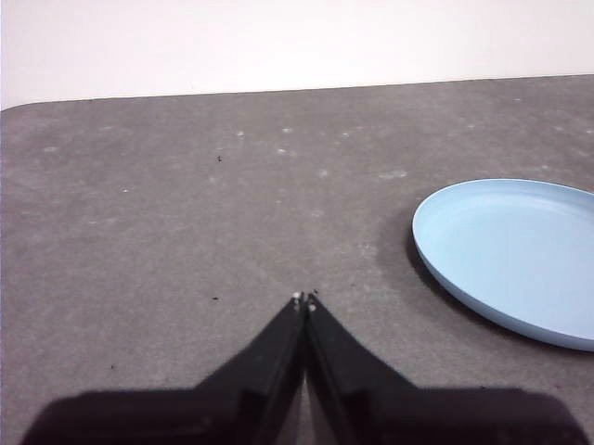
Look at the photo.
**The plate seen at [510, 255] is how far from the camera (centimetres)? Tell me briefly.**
I'd estimate 34.0 centimeters.

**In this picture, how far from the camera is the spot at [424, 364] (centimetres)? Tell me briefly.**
25.7 centimeters from the camera.

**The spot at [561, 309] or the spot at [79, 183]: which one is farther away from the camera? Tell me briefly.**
The spot at [79, 183] is the more distant one.

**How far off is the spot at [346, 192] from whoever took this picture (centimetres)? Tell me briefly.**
Close to 44.1 centimeters.

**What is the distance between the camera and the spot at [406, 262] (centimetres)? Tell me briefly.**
Approximately 34.0 centimeters.

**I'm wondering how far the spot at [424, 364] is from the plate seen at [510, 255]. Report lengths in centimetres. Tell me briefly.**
Approximately 13.8 centimeters.

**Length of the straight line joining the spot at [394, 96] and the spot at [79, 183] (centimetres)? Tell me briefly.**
Straight line: 51.4 centimeters.

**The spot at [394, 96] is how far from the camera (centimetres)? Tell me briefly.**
Its depth is about 73.0 centimeters.

